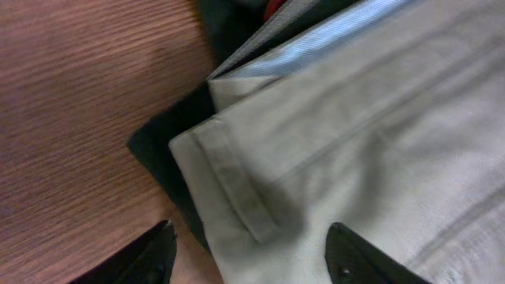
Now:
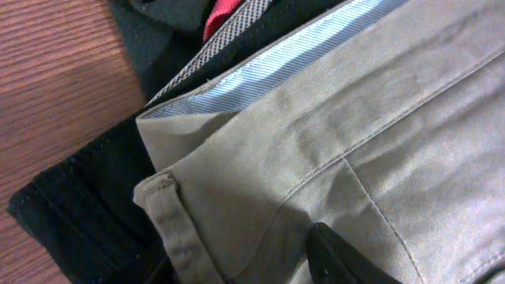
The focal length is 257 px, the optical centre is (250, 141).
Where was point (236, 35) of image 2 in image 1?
[299, 13]
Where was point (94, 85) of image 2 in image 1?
[176, 51]
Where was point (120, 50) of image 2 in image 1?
[195, 24]
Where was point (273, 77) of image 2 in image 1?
[325, 48]
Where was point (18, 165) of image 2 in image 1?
[124, 110]
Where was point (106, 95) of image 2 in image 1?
[185, 60]
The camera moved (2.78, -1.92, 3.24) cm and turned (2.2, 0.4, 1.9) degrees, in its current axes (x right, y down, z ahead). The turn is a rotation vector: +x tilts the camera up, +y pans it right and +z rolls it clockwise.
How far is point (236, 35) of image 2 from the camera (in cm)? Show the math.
Match in image 1: (299, 13)
Lens distortion: small
Corrected for the turn = (299, 13) rotated by (-2.2, -0.4, -1.9) degrees = (292, 24)
Disparity in x = 292 - 236 = 56 px
Pixels from centre = 292 - 250 = 42 px
Depth = (focal length * move right - pixels from centre * move ahead) / disparity = (257 * 2.78 - 42 * 3.24) / 56 = (714.46 - 136.08) / 56 = 578.38 / 56 = 10.3 cm
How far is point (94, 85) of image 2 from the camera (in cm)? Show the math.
Match in image 1: (176, 51)
Lens distortion: small
Corrected for the turn = (176, 51) rotated by (-2.2, -0.4, -1.9) degrees = (172, 64)
Disparity in x = 172 - 94 = 78 px
Pixels from centre = 172 - 250 = -78 px
Depth = (focal length * move right - pixels from centre * move ahead) / disparity = (257 * 2.78 - (-78) * 3.24) / 78 = (714.46 - (-252.72)) / 78 = 967.18 / 78 = 12.4 cm
